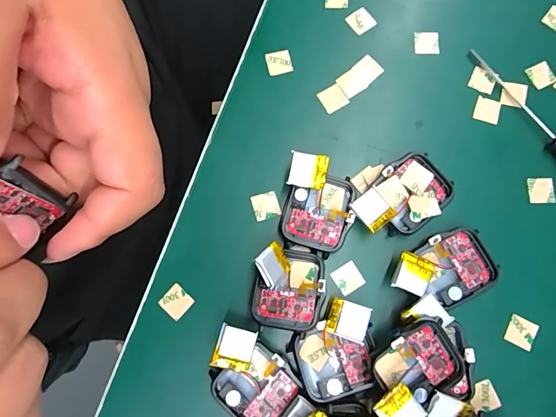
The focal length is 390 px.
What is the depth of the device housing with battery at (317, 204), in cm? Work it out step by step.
Endpoints: (325, 155), (325, 258)
True size ≈ 5.9 cm
Apparent size = 258 − 155 = 103 px
Depth = focal length × true size ÷ apparent size = 390 × 5.9 ÷ 103 = 22.3 cm
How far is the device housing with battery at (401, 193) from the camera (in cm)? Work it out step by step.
Endpoints: (370, 230), (435, 167)
True size ≈ 5.3 cm
Apparent size = √((435 − 370)² + (230 − 167)²) = 91 px
Depth = focal length × true size ÷ apparent size = 390 × 5.3 ÷ 91 = 22.7 cm
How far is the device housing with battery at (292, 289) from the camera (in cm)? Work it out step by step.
Endpoints: (276, 241), (276, 328)
True size ≈ 4.8 cm
Apparent size = 328 − 241 = 87 px
Depth = focal length × true size ÷ apparent size = 390 × 4.8 ÷ 87 = 21.5 cm
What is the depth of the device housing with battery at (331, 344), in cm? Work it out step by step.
Endpoints: (332, 298), (332, 401)
True size ≈ 5.4 cm
Apparent size = 401 − 298 = 103 px
Depth = focal length × true size ÷ apparent size = 390 × 5.4 ÷ 103 = 20.4 cm
